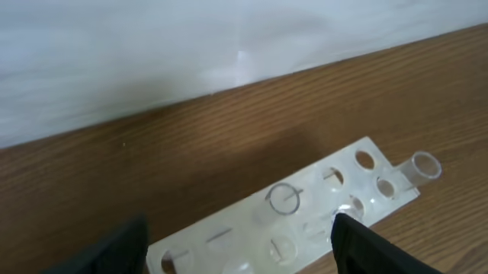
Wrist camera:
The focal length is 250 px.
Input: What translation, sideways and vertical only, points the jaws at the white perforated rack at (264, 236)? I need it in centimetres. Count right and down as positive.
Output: [1.5, 5.0]
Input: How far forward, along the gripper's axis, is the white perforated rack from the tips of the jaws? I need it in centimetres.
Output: 4.2
